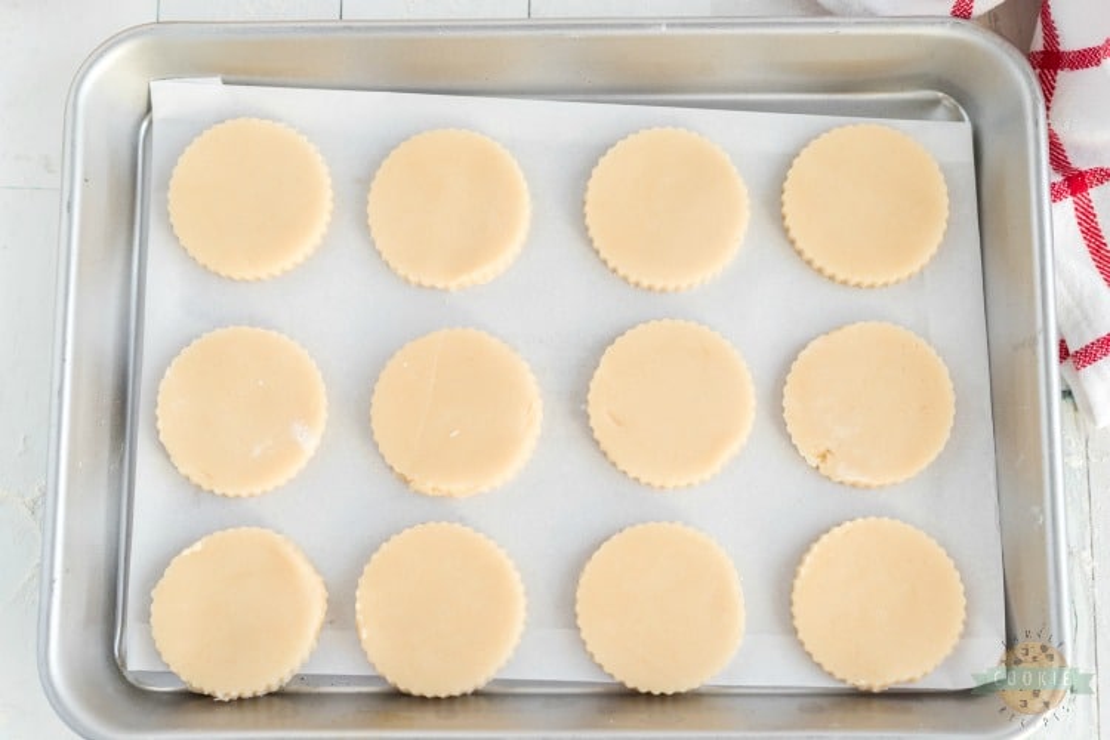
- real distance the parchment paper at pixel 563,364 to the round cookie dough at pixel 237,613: 13.9 cm.
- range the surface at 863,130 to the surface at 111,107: 26.4 cm.
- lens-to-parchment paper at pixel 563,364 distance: 56.4 cm.
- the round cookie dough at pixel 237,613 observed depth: 54.0 cm.
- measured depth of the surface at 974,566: 55.3 cm.
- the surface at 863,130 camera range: 57.3 cm.
